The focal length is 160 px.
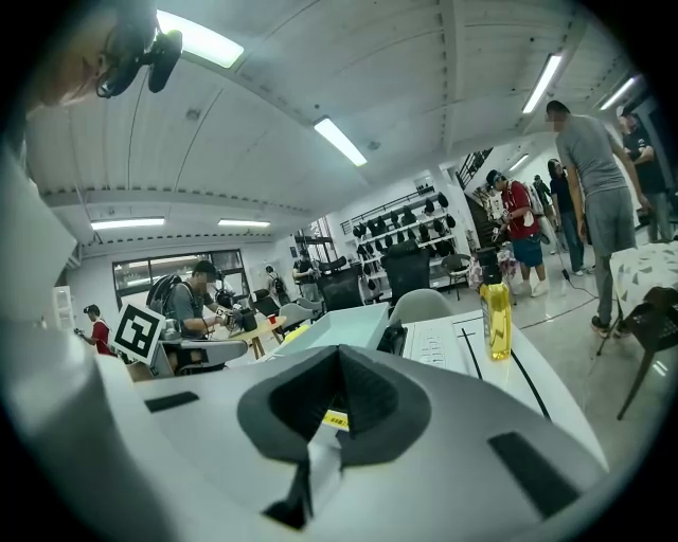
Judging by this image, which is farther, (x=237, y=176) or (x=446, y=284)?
(x=446, y=284)

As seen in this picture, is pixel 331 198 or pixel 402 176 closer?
pixel 402 176

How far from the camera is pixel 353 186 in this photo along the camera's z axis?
11.829 ft

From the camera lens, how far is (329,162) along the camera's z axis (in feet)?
8.09

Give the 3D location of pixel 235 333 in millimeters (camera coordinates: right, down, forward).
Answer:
(-970, 612, 1295)

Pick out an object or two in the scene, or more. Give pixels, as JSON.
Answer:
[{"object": "pan", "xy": [339, 329]}]

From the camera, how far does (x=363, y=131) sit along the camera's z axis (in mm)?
1925

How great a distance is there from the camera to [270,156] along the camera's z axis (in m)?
1.90

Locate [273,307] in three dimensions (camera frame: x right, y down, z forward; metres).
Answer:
(-1.103, 0.653, 2.568)

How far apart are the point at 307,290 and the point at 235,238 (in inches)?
103.99

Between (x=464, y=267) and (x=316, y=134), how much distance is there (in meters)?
2.91

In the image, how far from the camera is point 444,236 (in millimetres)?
2573

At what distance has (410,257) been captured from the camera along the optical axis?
5.134 ft

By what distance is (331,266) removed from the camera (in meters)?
1.91

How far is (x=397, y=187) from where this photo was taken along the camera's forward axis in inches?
252.70

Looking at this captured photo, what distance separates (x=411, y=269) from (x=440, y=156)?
3005mm

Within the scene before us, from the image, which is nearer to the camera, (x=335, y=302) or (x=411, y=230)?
(x=335, y=302)

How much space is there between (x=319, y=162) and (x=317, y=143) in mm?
582
